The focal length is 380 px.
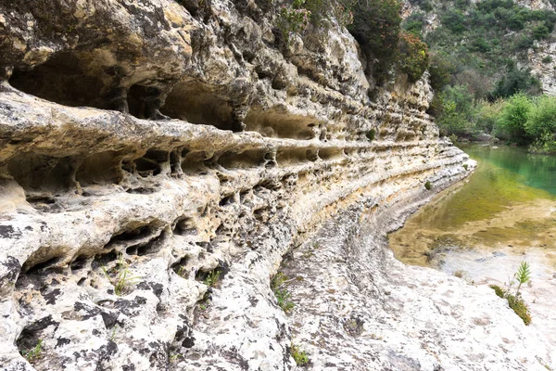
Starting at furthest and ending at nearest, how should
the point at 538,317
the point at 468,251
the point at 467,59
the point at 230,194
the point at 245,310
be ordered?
the point at 467,59, the point at 468,251, the point at 538,317, the point at 230,194, the point at 245,310

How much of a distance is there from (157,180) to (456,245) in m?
10.2

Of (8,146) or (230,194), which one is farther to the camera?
(230,194)

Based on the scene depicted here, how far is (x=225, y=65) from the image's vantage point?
5516 mm

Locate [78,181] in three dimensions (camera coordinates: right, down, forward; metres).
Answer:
(-1.96, -0.04, 3.74)

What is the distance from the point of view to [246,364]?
3.07 m

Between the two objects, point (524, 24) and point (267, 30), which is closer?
point (267, 30)

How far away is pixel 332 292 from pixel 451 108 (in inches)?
1209

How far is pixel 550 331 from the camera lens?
6.72 metres

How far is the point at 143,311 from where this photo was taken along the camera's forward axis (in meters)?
2.92

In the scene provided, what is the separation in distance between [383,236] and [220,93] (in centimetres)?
798

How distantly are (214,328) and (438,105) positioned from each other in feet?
75.9

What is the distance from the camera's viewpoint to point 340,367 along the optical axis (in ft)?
11.8

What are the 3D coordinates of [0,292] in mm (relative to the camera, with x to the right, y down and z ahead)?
(-1578, 609, 2162)

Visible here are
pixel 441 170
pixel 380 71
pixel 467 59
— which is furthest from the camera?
pixel 467 59

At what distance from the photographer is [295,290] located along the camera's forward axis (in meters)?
5.41

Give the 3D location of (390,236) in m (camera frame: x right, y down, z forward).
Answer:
(3.68, 1.65, 12.44)

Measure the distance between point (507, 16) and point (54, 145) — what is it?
9022 cm

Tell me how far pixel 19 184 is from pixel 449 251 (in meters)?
10.9

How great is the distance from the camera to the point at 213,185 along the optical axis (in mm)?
5270

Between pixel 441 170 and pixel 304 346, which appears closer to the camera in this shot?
pixel 304 346

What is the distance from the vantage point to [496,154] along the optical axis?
136 feet

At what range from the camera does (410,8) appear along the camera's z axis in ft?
242
